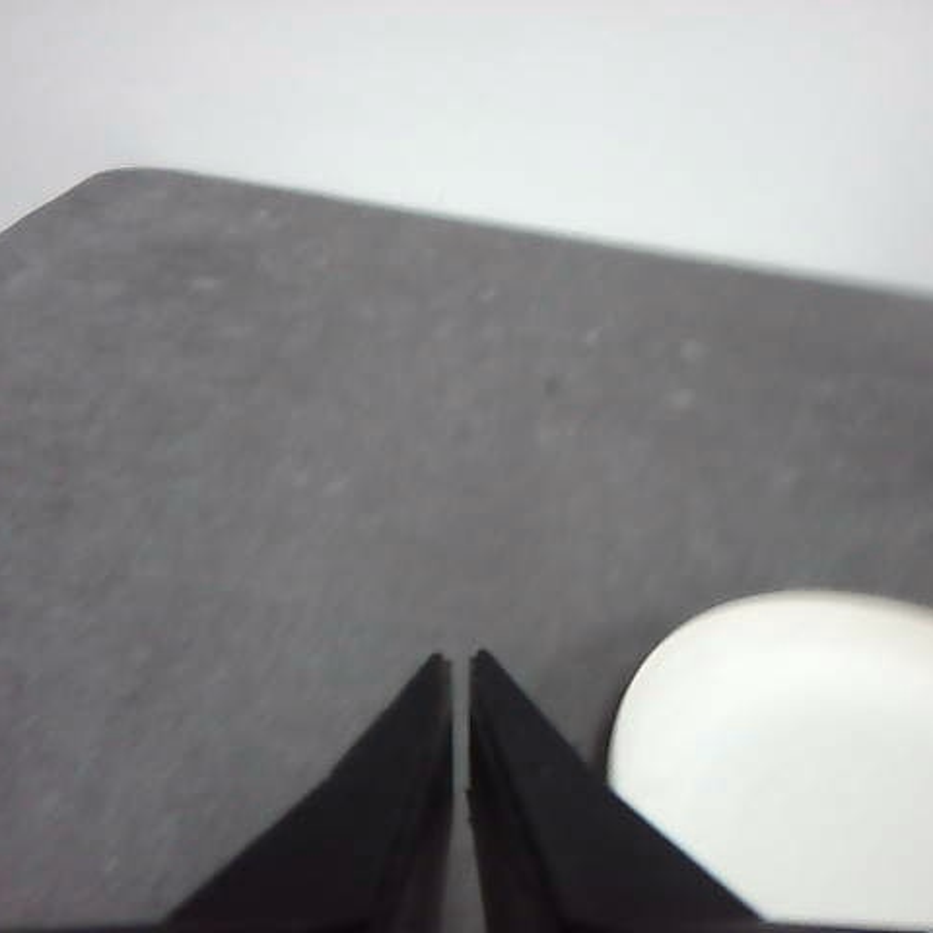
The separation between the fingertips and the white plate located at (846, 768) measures twenty-two centimetres.
